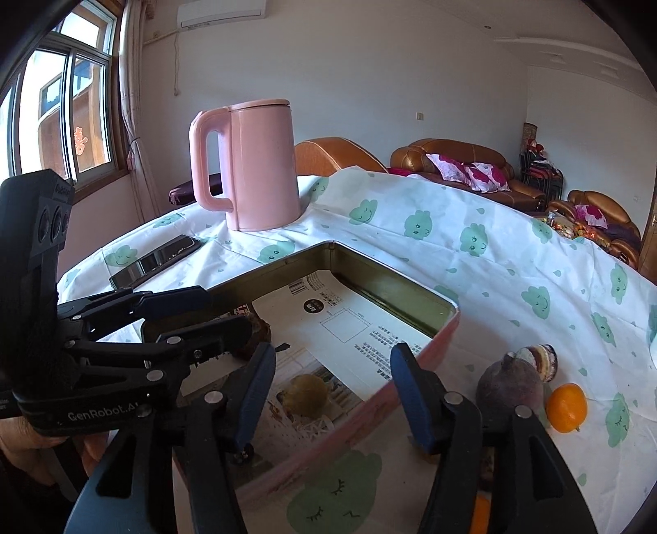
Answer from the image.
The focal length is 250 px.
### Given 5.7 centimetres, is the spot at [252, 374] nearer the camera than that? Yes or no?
No

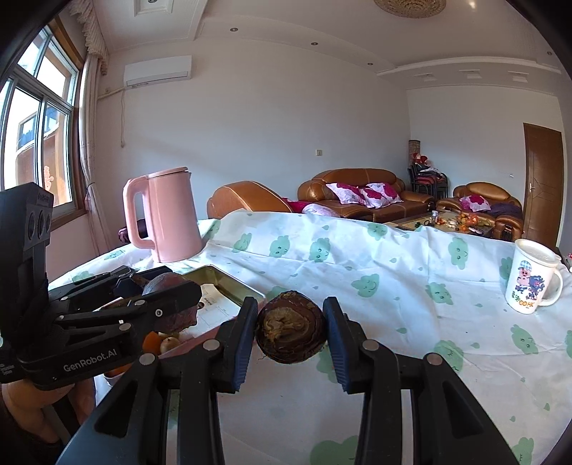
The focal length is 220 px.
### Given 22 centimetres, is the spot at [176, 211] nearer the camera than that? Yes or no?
No

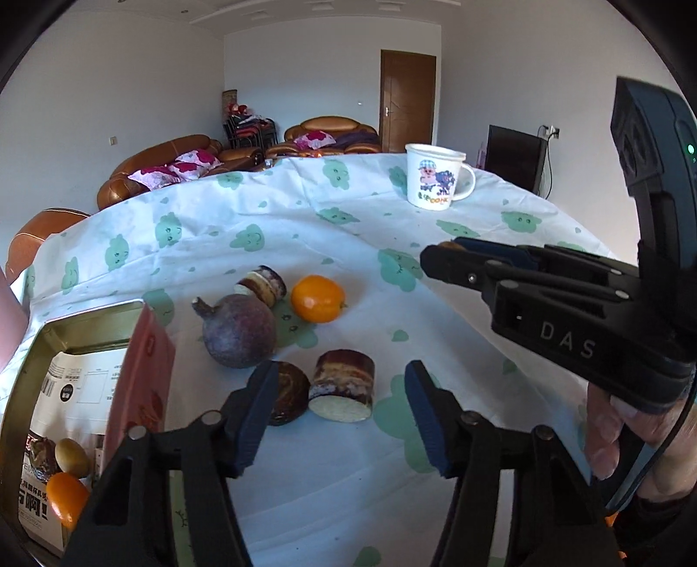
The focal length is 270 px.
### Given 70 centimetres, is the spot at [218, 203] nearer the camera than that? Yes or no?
Yes

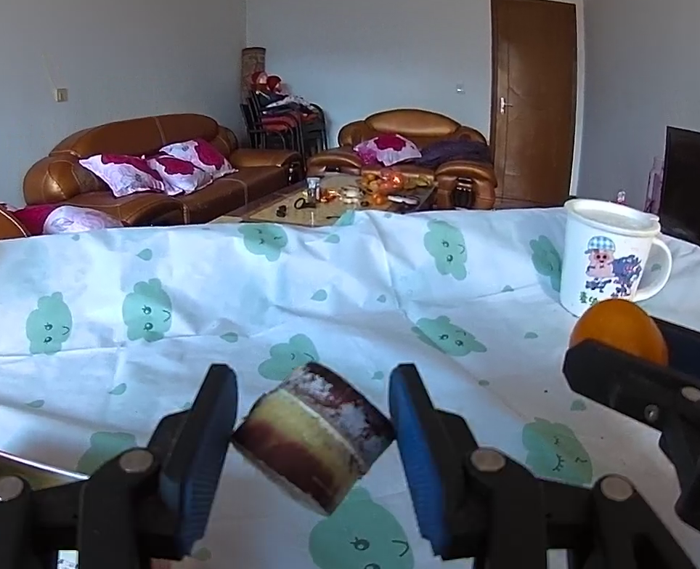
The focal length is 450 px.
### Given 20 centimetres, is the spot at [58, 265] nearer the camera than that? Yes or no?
No

